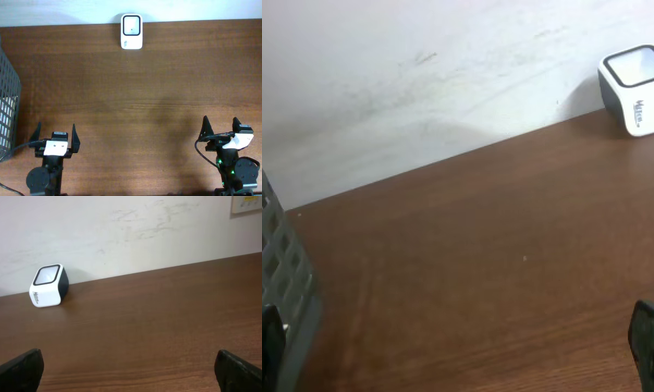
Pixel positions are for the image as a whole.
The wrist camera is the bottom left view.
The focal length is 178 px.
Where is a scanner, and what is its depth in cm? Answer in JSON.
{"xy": [48, 285], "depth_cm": 50.3}
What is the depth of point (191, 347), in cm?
30.4
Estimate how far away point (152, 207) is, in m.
0.519
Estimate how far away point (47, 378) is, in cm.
30.2
